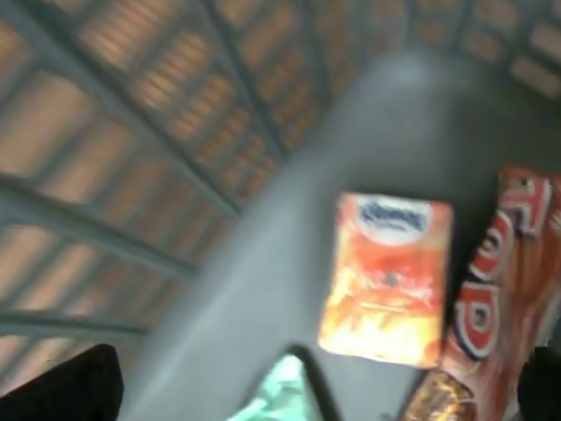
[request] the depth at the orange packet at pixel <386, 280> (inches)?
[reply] 7.9 in
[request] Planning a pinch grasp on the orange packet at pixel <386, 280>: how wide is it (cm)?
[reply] 5.1 cm
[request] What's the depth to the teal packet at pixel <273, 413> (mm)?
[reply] 187 mm
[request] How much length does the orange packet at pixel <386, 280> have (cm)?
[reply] 7.5 cm
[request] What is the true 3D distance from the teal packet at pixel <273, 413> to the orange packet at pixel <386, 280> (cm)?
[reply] 7.4 cm
